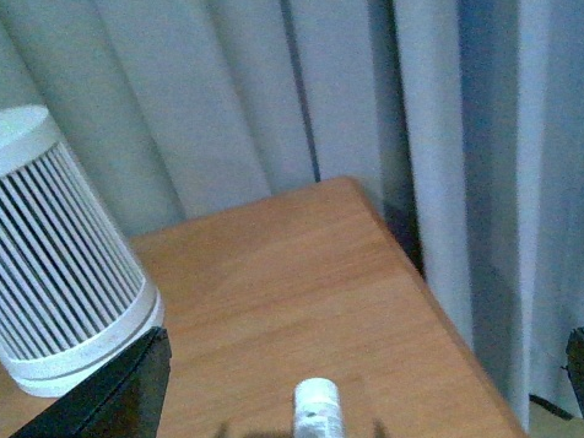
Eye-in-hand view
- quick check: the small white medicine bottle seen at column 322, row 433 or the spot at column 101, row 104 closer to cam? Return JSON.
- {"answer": "small white medicine bottle seen at column 322, row 433"}
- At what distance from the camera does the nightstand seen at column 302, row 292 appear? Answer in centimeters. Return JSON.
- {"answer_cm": 40.0}
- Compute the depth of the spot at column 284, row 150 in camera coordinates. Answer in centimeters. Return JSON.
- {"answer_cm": 51.7}
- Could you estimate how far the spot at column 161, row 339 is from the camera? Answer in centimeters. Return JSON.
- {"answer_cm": 9.9}
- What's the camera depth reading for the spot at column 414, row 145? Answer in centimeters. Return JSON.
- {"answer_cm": 46.9}
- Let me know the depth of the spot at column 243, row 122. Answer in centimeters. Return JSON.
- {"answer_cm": 48.5}
